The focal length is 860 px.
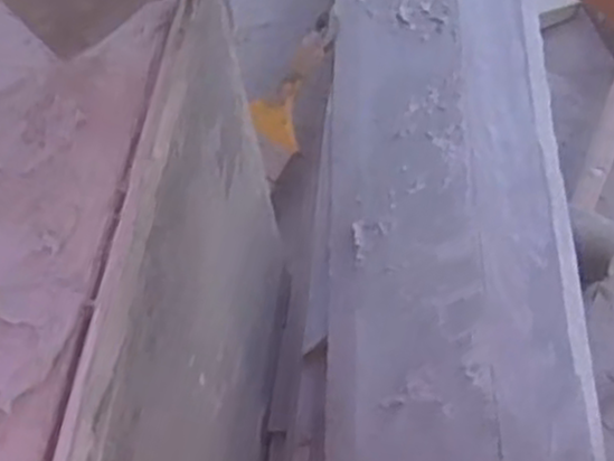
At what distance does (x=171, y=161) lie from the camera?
458mm

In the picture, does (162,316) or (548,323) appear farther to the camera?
(548,323)

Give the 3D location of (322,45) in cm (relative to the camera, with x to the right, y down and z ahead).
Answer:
(2.0, -18.9, 91.4)

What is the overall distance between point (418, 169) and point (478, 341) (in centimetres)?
18.2

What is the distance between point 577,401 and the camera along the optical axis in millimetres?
656

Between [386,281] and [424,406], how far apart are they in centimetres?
11.7

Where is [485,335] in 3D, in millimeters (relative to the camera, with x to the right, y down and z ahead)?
(148, 86, 690)

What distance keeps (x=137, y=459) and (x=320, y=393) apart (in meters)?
0.301

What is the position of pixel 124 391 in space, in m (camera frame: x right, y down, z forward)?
(-0.082, 0.074, 0.406)

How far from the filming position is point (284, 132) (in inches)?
35.72

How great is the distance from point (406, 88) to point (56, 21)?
0.436m

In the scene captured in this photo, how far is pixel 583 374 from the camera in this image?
2.224 feet

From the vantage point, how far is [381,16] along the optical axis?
2.985ft

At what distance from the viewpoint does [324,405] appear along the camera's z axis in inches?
26.78

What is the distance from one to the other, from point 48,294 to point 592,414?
0.437 meters

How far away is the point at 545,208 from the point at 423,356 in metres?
0.195

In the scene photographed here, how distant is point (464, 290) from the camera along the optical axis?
716mm

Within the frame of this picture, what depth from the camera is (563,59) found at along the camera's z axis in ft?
3.307

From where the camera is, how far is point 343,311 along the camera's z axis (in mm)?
722
